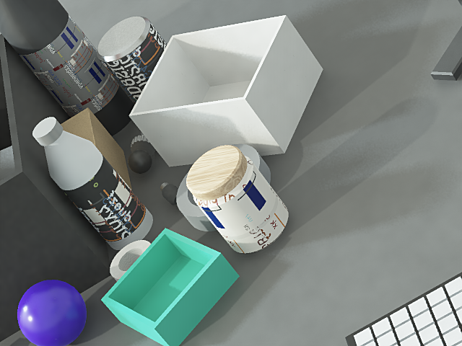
The ball seen at (139, 161) appears at a camera distance of 1.9 meters.
Along the camera's viewing axis, the tray seen at (170, 288) is 1.7 meters out.
Straight-line distance, the ball seen at (139, 161) to the tray seen at (170, 288): 0.2 meters.
The plug seen at (170, 192) lies at a distance from the bottle seen at (93, 185) of about 0.1 meters.
The distance from the camera to the spot at (7, 143) comes out to 2.0 meters.
